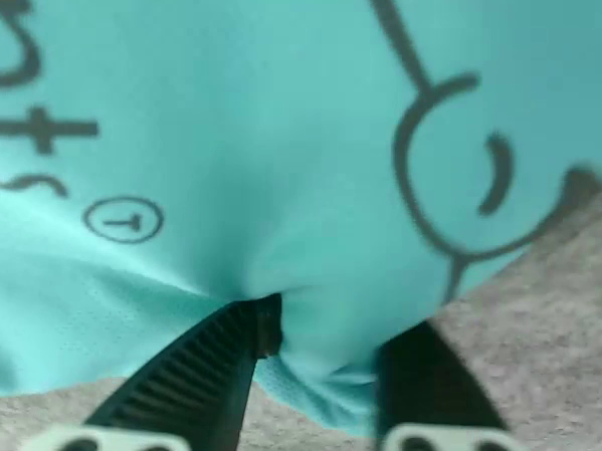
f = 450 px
### I want to know how far pixel (x=526, y=336) is from pixel (x=152, y=283).
A: 0.032 m B: 0.048 m C: 0.105 m D: 0.071 m
C

### How far off is pixel (x=231, y=329) from whoever took this picture?
A: 0.109 m B: 0.154 m C: 0.077 m D: 0.217 m
A

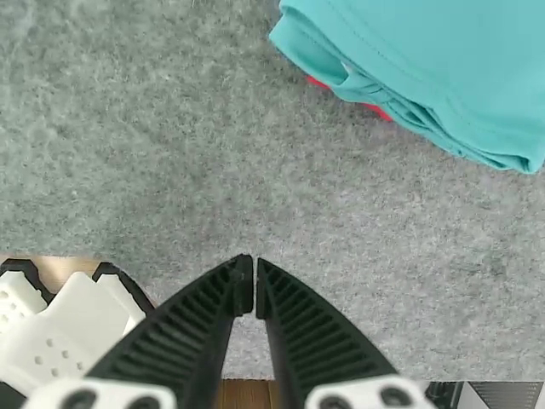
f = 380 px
### I want to know how far the teal shirt @ (x=427, y=59) is from pixel (x=531, y=152).
A: 0.039 m B: 0.024 m C: 0.104 m D: 0.063 m
D

### How far off is pixel (x=531, y=152) from whoever took this picture?
A: 0.099 m B: 0.174 m
B

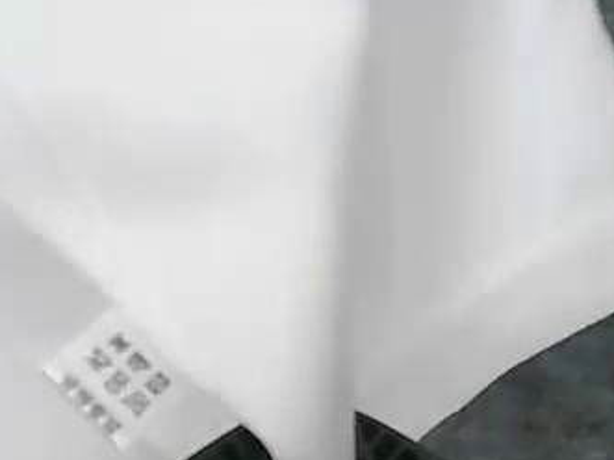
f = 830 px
### I want to know how far pixel (x=434, y=212) is from pixel (x=468, y=117).
A: 0.018 m B: 0.146 m C: 0.036 m D: 0.072 m
A

### How far off is pixel (x=286, y=418) from whoever took this picture?
A: 0.071 m B: 0.023 m C: 0.125 m D: 0.040 m
C

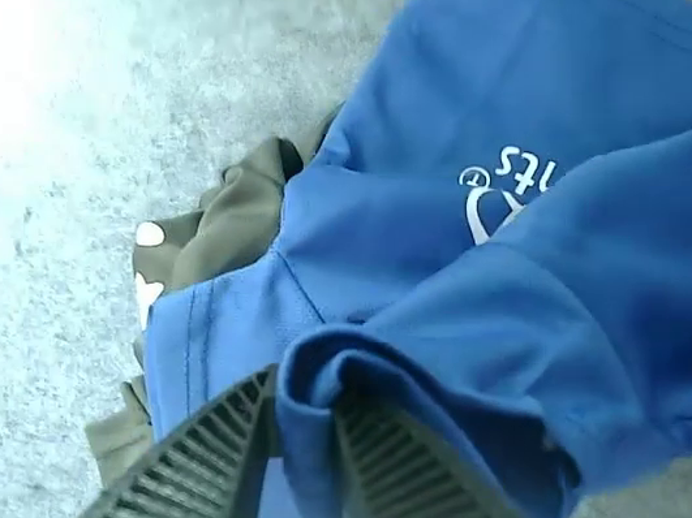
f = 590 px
### I want to know how far pixel (x=329, y=424) is from pixel (x=73, y=285).
A: 0.139 m B: 0.230 m
B

### How far off is pixel (x=329, y=424) from whoever took this picture?
A: 0.113 m B: 0.067 m
A

